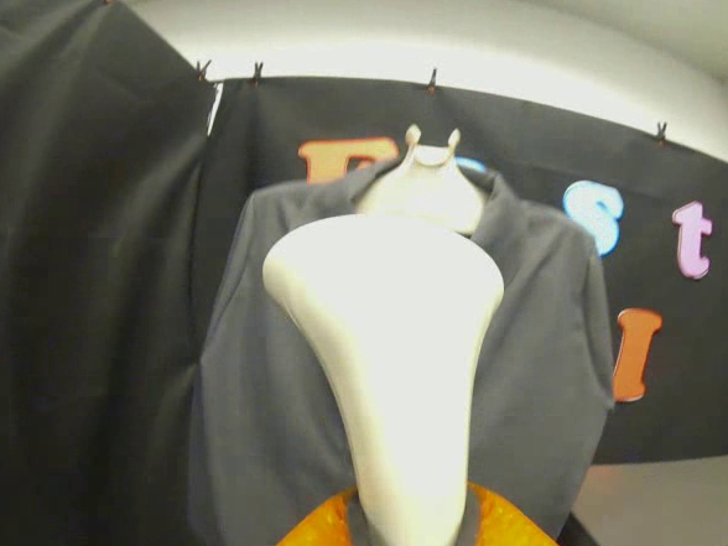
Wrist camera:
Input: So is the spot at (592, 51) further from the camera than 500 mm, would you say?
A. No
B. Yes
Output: B.
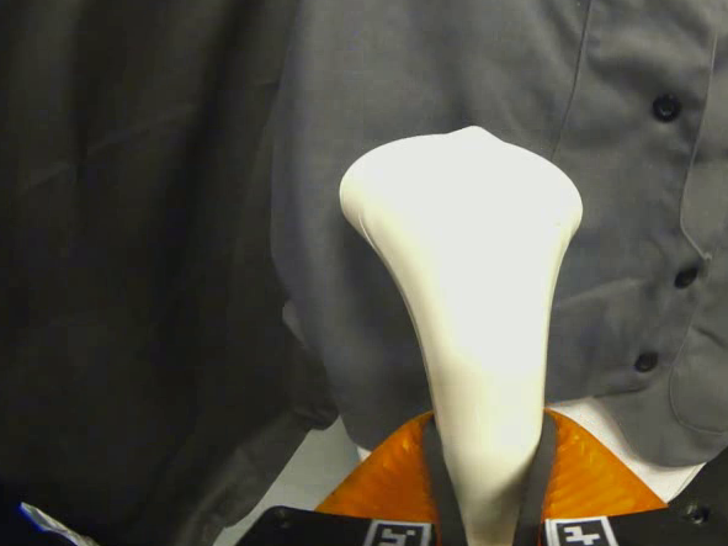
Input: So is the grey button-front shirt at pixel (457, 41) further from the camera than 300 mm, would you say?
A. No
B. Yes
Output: A.
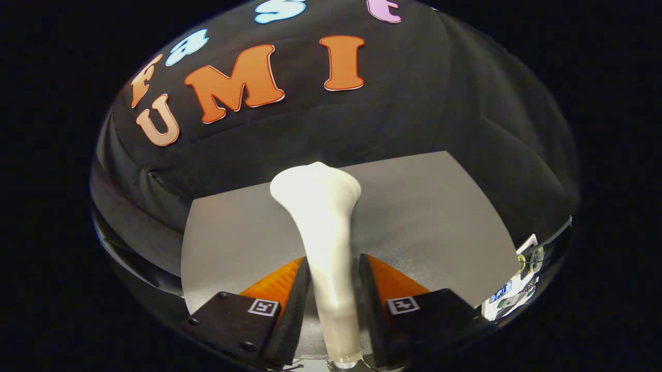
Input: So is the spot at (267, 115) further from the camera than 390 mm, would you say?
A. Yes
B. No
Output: A.
